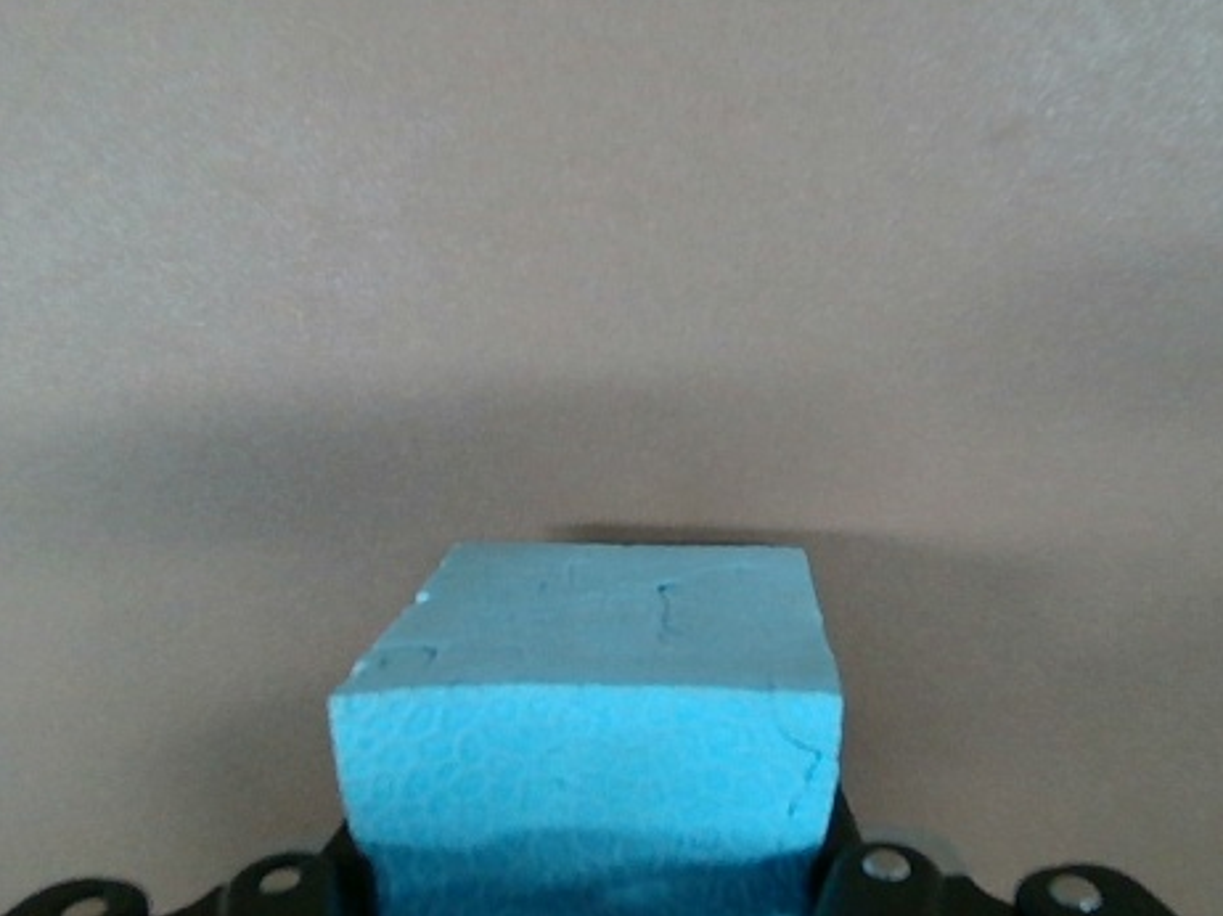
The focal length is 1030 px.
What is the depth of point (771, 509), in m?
0.186
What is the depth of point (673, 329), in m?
0.184
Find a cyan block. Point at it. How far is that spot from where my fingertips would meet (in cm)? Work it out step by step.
Where the fingertips would meet: at (614, 766), depth ≈ 16.4 cm
Cyan block: at (588, 734), depth ≈ 11.0 cm
Ahead = object depth − fingertip depth = 11.0 − 16.4 = -5.4 cm
Right of the fingertips ≈ 0.1 cm
Down from the fingertips ≈ -2.3 cm
Straight-line distance = √(ahead² + right² + down²) = √((-5.4)² + 0.1² + (-2.3)²) = 5.9 cm
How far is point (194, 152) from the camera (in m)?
0.190
